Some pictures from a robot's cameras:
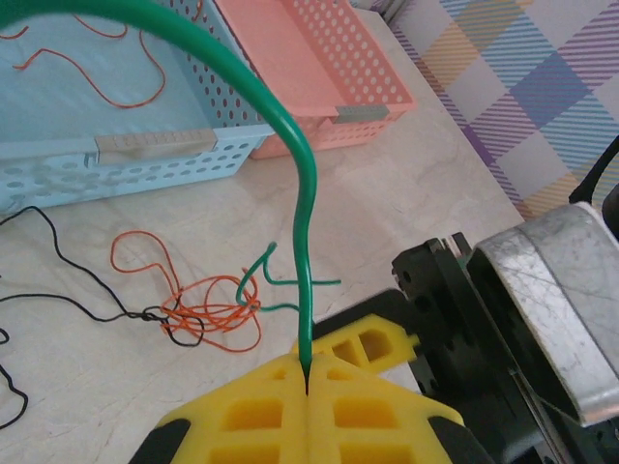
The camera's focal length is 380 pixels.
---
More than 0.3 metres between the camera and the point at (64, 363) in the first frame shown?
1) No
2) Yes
1) No
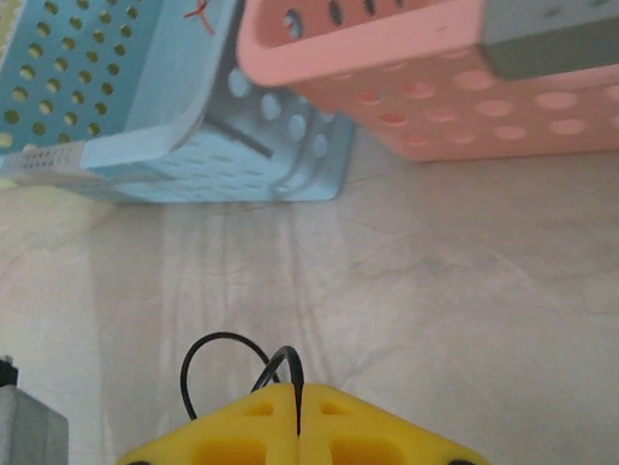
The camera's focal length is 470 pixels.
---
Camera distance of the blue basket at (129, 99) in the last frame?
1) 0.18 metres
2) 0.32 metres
2) 0.32 metres
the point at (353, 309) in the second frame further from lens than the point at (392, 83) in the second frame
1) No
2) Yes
2) Yes
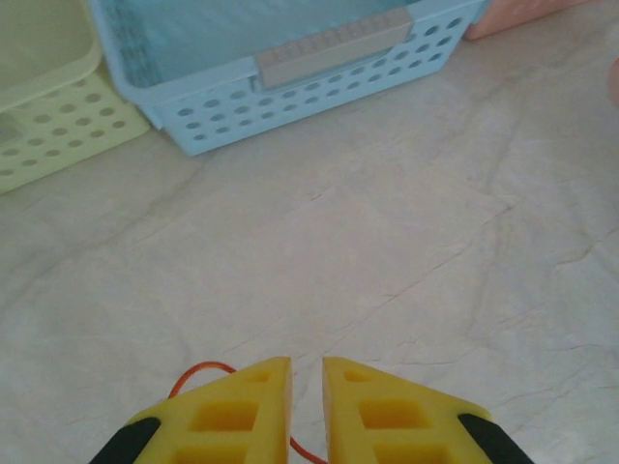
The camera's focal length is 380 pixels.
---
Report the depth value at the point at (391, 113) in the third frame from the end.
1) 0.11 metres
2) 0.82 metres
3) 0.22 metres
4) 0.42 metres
4) 0.42 metres
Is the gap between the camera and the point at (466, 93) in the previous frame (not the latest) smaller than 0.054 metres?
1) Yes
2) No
2) No
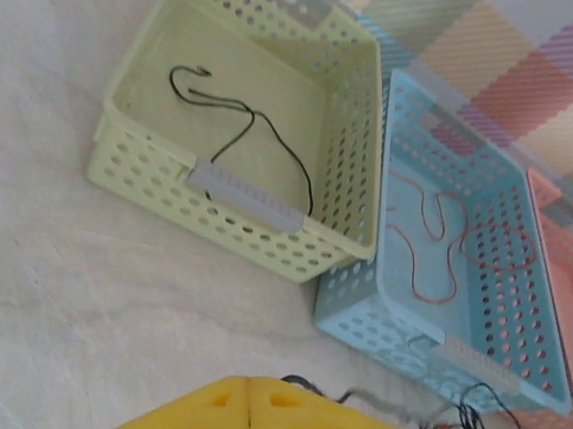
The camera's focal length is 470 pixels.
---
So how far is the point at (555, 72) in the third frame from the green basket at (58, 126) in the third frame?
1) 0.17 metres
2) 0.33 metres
2) 0.33 metres
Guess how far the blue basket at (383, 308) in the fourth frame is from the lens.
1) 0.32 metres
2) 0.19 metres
1) 0.32 metres
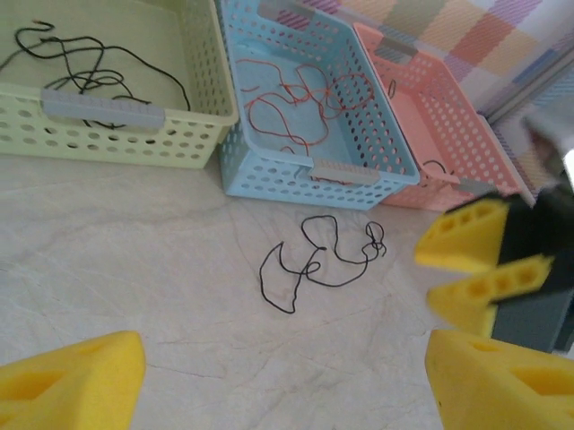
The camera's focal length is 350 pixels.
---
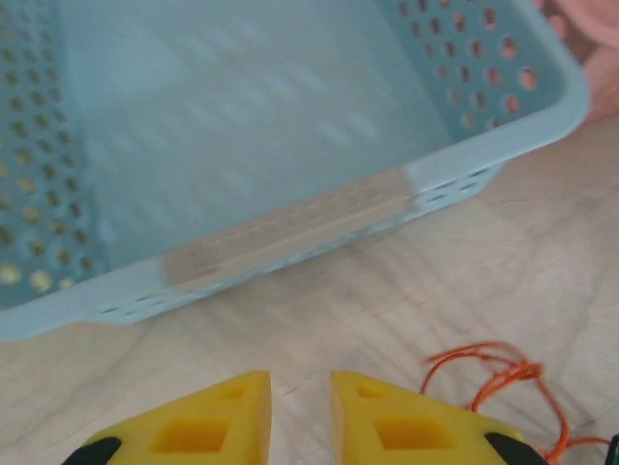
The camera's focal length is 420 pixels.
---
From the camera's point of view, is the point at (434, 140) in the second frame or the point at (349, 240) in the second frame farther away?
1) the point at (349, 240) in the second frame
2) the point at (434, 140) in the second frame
1) the point at (349, 240) in the second frame
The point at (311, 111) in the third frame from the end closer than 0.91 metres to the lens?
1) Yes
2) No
1) Yes
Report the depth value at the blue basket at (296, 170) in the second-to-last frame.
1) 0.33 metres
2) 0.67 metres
1) 0.33 metres
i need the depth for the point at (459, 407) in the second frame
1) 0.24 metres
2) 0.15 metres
2) 0.15 metres
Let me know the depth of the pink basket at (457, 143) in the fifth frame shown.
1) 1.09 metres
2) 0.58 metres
2) 0.58 metres
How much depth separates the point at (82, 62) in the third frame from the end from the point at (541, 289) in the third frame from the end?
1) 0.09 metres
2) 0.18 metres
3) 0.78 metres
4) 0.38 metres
1) 0.09 metres
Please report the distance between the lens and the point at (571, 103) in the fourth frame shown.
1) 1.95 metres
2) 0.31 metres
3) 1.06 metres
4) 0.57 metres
4) 0.57 metres
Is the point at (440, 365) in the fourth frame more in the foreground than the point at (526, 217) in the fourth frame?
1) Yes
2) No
1) Yes
